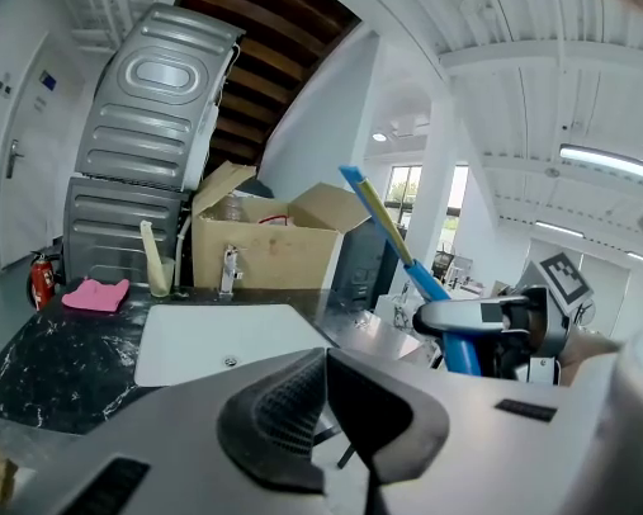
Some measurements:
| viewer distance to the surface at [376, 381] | 0.07 m. |
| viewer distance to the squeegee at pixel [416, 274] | 0.18 m. |
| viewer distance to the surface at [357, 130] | 1.01 m. |
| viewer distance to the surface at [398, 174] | 5.58 m. |
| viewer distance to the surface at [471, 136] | 1.75 m. |
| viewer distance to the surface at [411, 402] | 0.05 m. |
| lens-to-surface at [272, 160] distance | 2.01 m. |
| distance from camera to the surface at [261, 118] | 1.64 m. |
